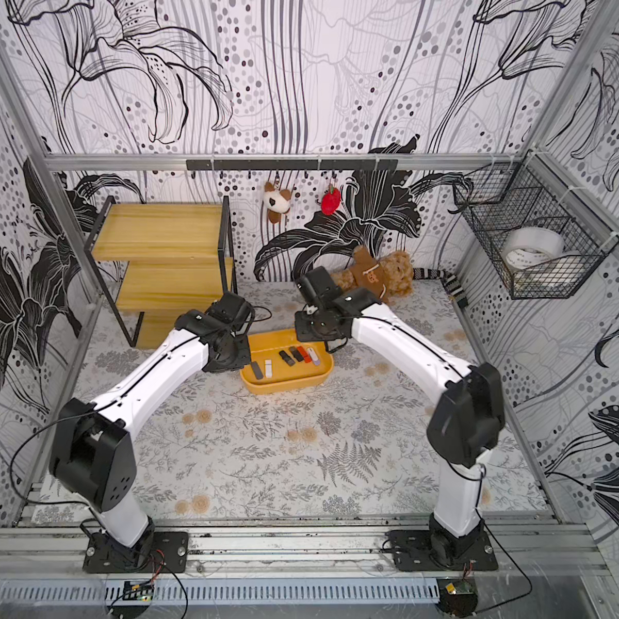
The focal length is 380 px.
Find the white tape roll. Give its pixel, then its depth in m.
(527, 245), 0.726 m
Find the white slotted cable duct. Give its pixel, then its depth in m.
(346, 590), 0.712 m
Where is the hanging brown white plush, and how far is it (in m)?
(278, 201), 0.961 m
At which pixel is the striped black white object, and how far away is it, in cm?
(419, 273), 122.3 cm
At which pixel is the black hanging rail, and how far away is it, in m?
(342, 165), 0.934 m
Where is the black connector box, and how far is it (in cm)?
(458, 598), 71.7 cm
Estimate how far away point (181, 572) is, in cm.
73.1
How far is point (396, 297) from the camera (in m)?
1.178
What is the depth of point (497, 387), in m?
0.512
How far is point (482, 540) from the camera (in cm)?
75.8
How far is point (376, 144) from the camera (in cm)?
93.0
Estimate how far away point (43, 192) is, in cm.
96.8
